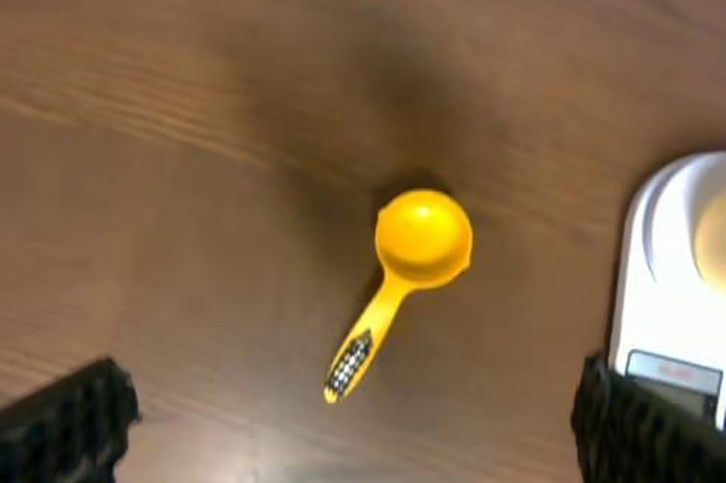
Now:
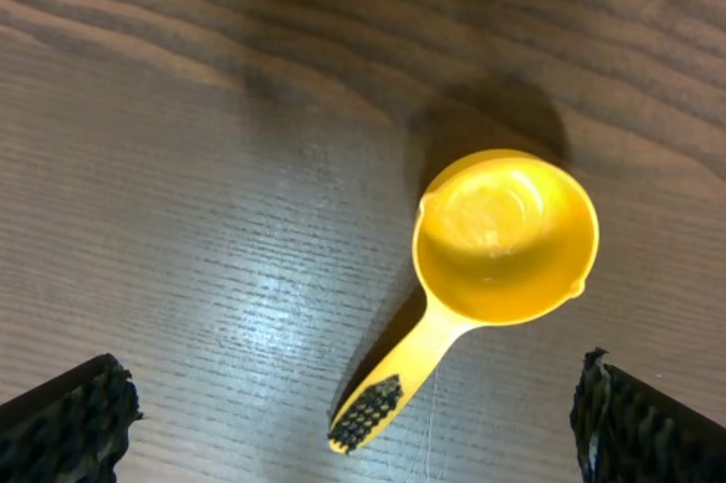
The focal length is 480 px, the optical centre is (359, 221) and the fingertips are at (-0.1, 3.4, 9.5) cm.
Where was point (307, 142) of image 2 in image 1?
[312, 199]
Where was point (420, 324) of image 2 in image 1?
[381, 290]
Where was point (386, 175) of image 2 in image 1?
[358, 219]
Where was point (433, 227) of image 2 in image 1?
[386, 230]
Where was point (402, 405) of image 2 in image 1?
[374, 352]
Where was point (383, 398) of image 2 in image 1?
[361, 349]
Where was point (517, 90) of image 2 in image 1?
[425, 176]
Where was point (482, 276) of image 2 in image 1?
[415, 259]
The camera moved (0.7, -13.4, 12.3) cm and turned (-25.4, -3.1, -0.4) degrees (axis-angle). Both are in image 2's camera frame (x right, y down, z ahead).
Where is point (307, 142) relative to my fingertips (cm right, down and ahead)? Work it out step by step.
In image 1: (312, 199)
Lens distortion: small
With the camera's turn undone = (312, 199) rotated by (25.4, 3.1, 0.4) degrees = (335, -34)
Shift in y = -34 - 142 = -176 px
Pixels from centre = -34 - 221 = -255 px
Depth = (focal length · move down - pixels from centre · move ahead) / shift = (480 · (-13.4) - (-255) · 12.3) / (-176) = (-6432 - (-3136.5)) / (-176) = -3295.5 / (-176) = 18.7 cm
Right of the camera = (x - centre x) · depth / focal length = (307 - 359) · 18.7 / 480 = -2.0 cm
Down from the camera = (y - centre y) · depth / focal length = (142 - 221) · 18.7 / 480 = -3.1 cm
From the fingertips = (right, down, depth) - fingertips = (-2.0, -3.1, 18.7) - (-0.1, 3.4, 9.5) = (-1.9, -6.5, 9.2) cm
Between the fingers? no
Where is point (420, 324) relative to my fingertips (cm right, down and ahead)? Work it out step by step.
In image 1: (381, 290)
Lens distortion: small
With the camera's turn undone = (381, 290) rotated by (25.4, 3.1, 0.4) degrees = (409, 72)
Shift in y = 72 - 324 = -252 px
Pixels from centre = 72 - 221 = -149 px
Depth = (focal length · move down - pixels from centre · move ahead) / shift = (480 · (-13.4) - (-149) · 12.3) / (-252) = (-6432 - (-1832.7)) / (-252) = -4599.3 / (-252) = 18.3 cm
Right of the camera = (x - centre x) · depth / focal length = (420 - 359) · 18.3 / 480 = 2.3 cm
Down from the camera = (y - centre y) · depth / focal length = (324 - 221) · 18.3 / 480 = 3.9 cm
From the fingertips = (right, down, depth) - fingertips = (2.3, 3.9, 18.3) - (-0.1, 3.4, 9.5) = (2.4, 0.5, 8.8) cm
Between the fingers? no
